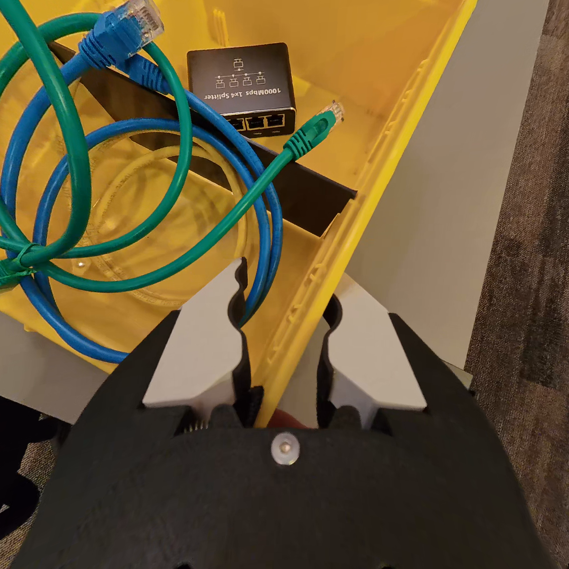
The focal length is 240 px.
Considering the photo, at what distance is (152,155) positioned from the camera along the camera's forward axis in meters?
0.168

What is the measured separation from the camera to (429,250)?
201 millimetres

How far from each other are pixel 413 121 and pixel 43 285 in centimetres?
20.4

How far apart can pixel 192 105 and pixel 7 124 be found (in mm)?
112

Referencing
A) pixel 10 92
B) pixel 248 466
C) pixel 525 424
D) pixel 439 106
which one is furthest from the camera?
pixel 525 424

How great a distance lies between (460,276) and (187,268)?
0.224m

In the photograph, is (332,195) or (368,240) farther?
(368,240)

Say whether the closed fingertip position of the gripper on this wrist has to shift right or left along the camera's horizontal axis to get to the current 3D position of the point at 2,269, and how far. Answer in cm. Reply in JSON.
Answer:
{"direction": "left", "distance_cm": 13.0}

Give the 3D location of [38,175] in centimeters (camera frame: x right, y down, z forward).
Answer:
(-16.0, -7.1, 15.5)

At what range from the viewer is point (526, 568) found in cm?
3.8

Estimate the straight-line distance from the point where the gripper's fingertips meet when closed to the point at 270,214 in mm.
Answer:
50

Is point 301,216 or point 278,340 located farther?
point 301,216

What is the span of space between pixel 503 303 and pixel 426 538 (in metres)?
1.156

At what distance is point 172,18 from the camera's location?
0.186 m

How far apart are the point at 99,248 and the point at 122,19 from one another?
0.100 metres

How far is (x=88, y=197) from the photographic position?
0.090 metres

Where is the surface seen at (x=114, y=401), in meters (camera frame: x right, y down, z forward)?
(-0.044, 0.030, 0.062)

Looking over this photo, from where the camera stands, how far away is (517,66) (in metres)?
0.230

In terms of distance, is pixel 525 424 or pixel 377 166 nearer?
pixel 377 166

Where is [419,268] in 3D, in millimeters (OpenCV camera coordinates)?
(113, -14, 199)

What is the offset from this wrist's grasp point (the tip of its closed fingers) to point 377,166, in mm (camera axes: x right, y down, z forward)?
(44, -42, -38)

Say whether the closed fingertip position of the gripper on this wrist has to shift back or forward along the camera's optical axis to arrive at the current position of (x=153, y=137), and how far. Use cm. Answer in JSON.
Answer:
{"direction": "forward", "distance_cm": 2.5}

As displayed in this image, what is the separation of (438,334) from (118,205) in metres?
0.280

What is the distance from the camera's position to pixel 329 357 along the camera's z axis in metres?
0.074

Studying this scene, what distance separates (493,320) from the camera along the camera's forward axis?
87.4 centimetres

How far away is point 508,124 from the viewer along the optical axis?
0.722ft

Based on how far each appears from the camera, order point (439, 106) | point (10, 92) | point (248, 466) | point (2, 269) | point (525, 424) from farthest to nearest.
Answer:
1. point (525, 424)
2. point (439, 106)
3. point (10, 92)
4. point (2, 269)
5. point (248, 466)
